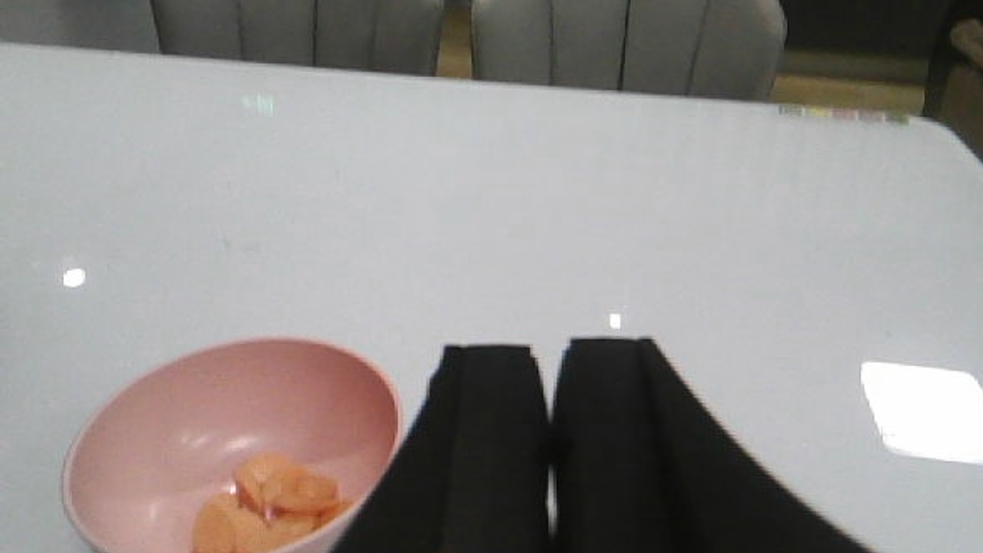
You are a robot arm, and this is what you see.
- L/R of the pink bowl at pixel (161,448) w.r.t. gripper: left
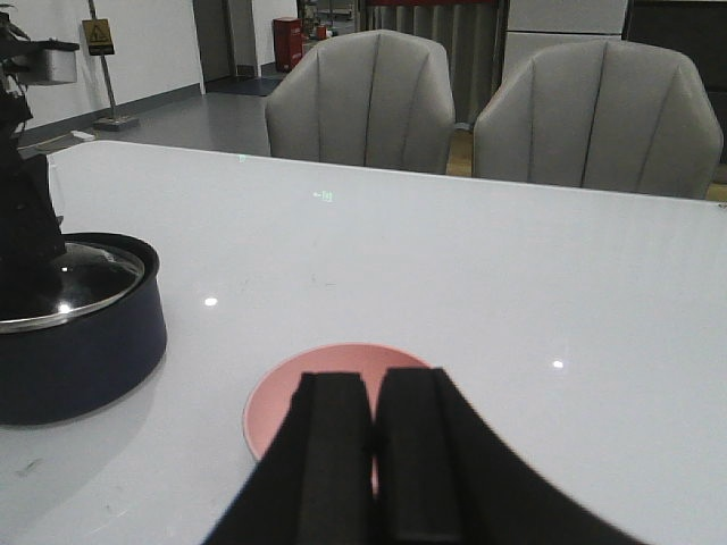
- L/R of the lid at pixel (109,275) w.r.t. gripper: left
